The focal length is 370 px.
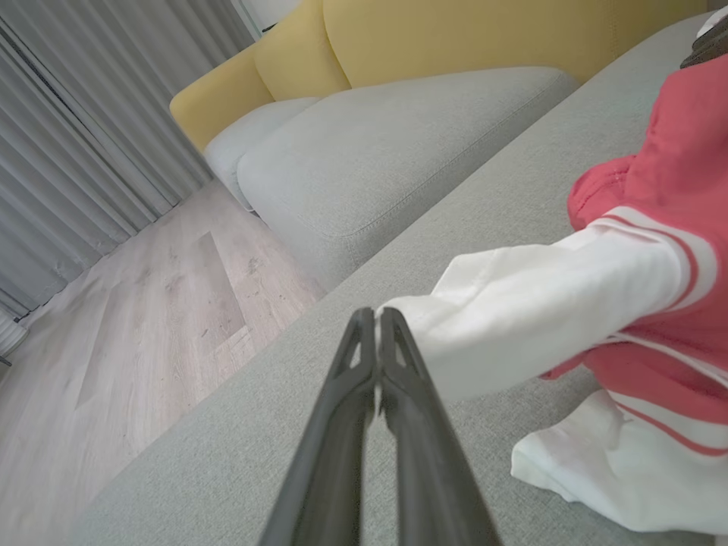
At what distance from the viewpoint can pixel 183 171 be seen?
3.211m

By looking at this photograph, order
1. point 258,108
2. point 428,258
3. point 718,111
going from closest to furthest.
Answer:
point 718,111 < point 428,258 < point 258,108

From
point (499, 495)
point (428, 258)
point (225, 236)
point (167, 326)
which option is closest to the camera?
point (499, 495)

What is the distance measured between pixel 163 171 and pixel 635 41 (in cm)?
335.2

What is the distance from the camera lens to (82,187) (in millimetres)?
2953

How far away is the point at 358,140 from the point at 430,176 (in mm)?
249

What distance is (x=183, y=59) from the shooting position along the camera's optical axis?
2.949m

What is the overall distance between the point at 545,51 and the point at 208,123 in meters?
2.235

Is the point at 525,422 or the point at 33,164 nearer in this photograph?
the point at 525,422

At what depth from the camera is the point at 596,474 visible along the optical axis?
0.511 feet

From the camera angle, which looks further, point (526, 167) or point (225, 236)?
point (225, 236)

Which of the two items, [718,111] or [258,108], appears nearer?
[718,111]

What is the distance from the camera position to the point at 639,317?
11.6 cm

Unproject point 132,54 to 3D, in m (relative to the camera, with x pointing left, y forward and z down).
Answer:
(1.729, 2.807, -1.631)

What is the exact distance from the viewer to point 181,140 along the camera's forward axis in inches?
123.03

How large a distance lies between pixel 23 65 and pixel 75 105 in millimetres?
370

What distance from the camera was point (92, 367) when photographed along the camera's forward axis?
154.8 centimetres

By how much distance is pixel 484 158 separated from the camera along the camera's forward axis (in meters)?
0.593

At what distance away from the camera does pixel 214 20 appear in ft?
9.691

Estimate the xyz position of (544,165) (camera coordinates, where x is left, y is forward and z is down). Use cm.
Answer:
(-17.7, 36.0, -10.6)

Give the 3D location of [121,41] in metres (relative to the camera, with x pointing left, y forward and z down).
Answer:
(1.779, 2.756, -1.706)

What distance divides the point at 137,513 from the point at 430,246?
34.5 centimetres

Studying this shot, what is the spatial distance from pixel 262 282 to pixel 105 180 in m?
2.491
